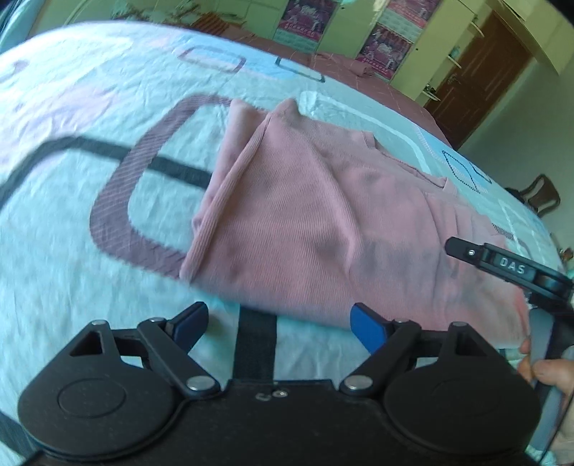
> Between the point at (x=320, y=165) and the point at (x=268, y=358), which is further from where the shot was taken?
The point at (x=320, y=165).
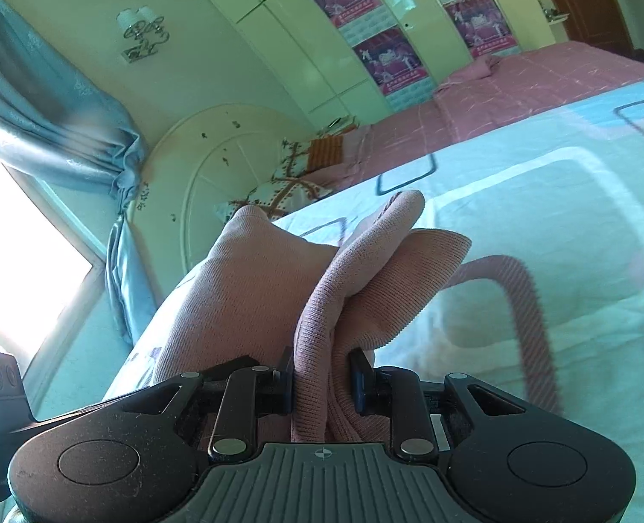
> Between the point at (x=421, y=148) and the point at (x=264, y=27), which is further from where the shot was taken?
The point at (x=264, y=27).
